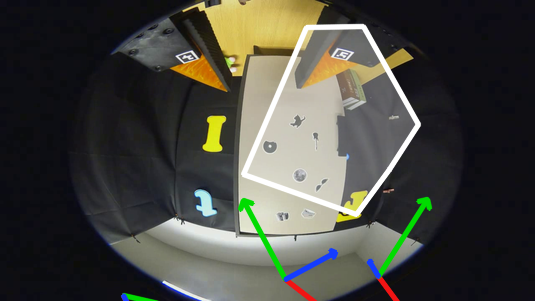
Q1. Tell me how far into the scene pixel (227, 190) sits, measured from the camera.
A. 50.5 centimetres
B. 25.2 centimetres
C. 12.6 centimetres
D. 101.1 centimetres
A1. D. 101.1 centimetres

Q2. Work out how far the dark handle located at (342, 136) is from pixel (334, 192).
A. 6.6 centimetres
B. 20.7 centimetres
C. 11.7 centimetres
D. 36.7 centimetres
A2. B. 20.7 centimetres

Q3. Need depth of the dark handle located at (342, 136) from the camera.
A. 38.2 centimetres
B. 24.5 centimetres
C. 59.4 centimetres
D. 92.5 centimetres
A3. A. 38.2 centimetres

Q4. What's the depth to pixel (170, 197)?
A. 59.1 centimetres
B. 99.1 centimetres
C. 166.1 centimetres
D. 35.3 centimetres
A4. B. 99.1 centimetres

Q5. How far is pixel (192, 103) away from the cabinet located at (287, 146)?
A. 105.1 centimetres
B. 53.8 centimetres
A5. A. 105.1 centimetres

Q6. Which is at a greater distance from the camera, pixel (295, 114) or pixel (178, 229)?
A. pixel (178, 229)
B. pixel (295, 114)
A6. A. pixel (178, 229)

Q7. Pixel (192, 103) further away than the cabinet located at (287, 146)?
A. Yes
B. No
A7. A. Yes

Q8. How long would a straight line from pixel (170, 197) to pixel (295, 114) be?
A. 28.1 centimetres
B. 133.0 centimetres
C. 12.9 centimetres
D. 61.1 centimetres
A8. B. 133.0 centimetres

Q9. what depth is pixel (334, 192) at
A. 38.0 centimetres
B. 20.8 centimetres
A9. A. 38.0 centimetres

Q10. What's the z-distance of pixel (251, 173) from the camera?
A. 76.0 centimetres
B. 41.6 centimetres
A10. B. 41.6 centimetres

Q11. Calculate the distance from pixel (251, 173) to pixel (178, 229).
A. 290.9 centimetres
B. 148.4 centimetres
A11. B. 148.4 centimetres

